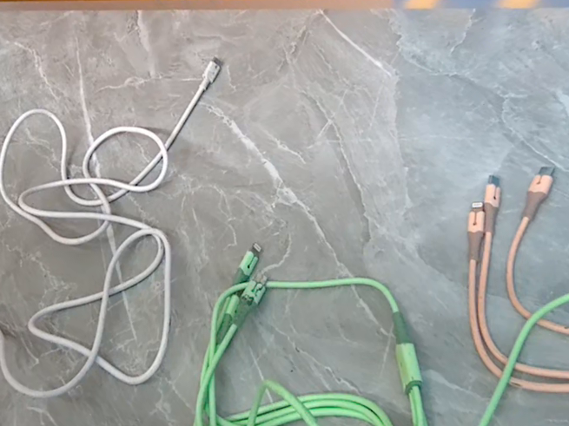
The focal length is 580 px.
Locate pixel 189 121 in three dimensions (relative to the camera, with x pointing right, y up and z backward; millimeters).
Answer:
(-81, 73, -485)

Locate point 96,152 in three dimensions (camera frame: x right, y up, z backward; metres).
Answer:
(-0.163, 0.050, -0.493)

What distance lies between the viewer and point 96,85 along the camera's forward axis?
553 millimetres

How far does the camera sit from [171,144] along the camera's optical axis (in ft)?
1.550

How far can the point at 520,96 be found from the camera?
411 millimetres

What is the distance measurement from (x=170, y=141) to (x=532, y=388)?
309 millimetres

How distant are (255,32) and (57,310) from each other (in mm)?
289

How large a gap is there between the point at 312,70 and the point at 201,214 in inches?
6.02

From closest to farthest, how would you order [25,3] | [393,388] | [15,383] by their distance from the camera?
[393,388] → [15,383] → [25,3]

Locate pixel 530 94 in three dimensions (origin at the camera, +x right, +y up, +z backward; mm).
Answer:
(169, 78, -410)

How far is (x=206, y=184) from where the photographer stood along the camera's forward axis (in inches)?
17.26

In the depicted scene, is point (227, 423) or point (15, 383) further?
point (15, 383)

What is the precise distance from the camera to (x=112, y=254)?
421 millimetres

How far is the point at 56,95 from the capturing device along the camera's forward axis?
1.839 ft

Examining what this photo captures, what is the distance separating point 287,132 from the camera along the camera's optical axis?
0.448 metres

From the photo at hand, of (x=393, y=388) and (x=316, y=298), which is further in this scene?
(x=316, y=298)

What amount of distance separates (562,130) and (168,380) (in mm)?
290

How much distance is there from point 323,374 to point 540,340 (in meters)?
0.115

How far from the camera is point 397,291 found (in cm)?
34.9

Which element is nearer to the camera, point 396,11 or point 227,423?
point 227,423

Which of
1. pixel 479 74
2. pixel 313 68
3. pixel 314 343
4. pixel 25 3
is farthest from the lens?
pixel 25 3

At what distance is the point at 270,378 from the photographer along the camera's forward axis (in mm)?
337

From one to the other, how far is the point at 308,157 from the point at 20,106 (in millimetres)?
319
